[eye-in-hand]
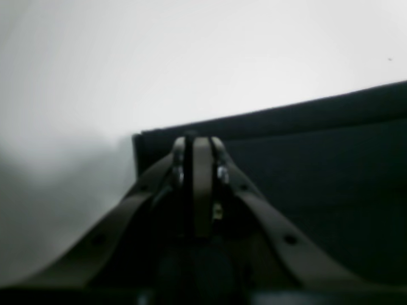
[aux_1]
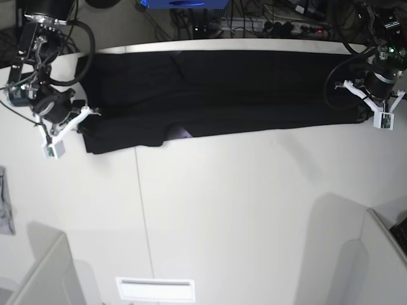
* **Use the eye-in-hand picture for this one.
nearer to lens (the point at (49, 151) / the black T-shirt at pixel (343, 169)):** The black T-shirt at pixel (343, 169)
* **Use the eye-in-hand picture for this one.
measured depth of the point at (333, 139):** 180 mm
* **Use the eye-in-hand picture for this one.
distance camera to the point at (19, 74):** 255 mm
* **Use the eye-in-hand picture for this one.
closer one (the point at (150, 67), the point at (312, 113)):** The point at (312, 113)
